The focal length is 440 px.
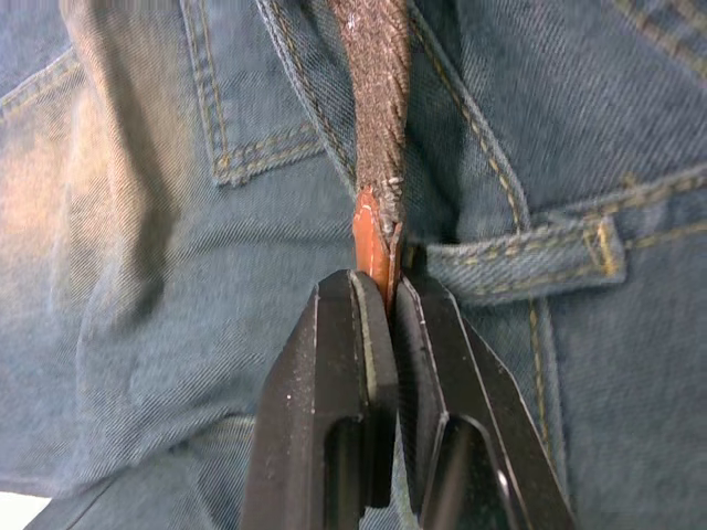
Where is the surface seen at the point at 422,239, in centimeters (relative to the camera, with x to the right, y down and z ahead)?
(1.5, -0.6, 9.6)

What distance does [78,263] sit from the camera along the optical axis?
15.9 cm

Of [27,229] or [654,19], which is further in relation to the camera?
[27,229]

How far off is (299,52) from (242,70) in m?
0.03

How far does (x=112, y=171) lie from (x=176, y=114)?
0.094ft

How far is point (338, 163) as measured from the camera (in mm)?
110

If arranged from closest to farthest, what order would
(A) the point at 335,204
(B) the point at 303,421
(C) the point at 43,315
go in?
(B) the point at 303,421, (A) the point at 335,204, (C) the point at 43,315

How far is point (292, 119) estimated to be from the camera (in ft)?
0.40

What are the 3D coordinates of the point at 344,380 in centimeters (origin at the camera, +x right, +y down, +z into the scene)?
(-0.1, 1.6, 6.1)

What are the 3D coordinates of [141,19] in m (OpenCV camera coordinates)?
(-0.069, -0.080, 0.141)

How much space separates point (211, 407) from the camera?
0.410ft

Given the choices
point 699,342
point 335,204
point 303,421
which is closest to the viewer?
point 303,421

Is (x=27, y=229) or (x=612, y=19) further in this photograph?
(x=27, y=229)

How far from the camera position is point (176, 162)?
138mm

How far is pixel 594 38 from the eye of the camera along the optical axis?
8.5cm

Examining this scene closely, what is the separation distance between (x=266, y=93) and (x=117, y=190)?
5.8 cm

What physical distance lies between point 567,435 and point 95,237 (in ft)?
0.52

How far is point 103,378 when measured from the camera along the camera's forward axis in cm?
14.1

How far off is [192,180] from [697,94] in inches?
5.02

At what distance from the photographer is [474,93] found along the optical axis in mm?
100

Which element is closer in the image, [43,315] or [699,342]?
[699,342]

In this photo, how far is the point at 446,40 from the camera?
10.0 cm
